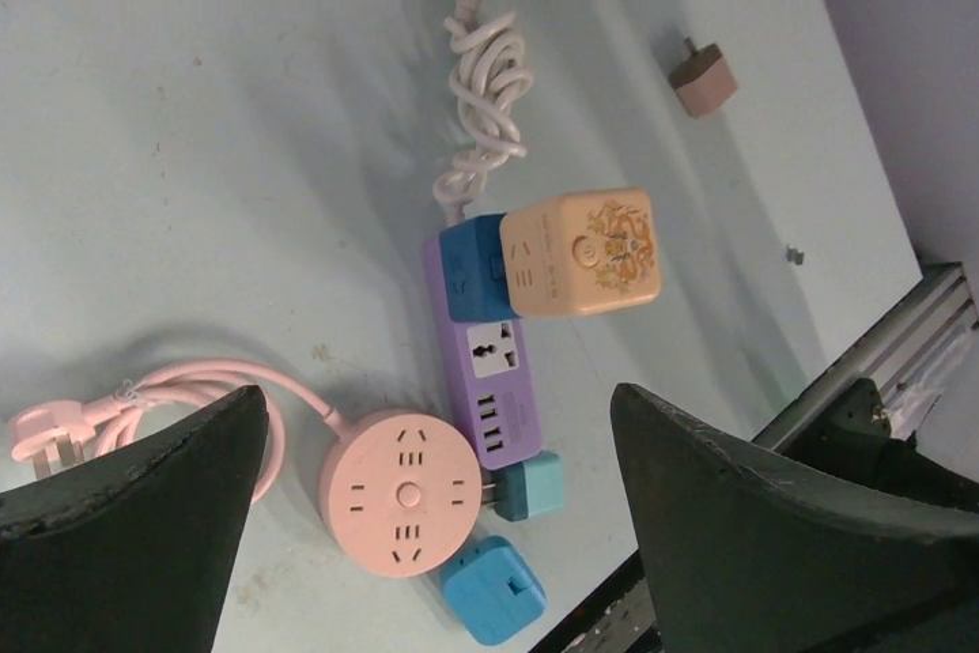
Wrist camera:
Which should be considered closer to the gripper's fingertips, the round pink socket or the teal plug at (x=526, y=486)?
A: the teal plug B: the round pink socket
B

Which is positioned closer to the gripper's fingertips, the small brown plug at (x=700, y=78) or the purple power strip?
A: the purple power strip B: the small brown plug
A

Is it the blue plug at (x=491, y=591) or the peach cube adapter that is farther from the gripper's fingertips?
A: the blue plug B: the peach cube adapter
A

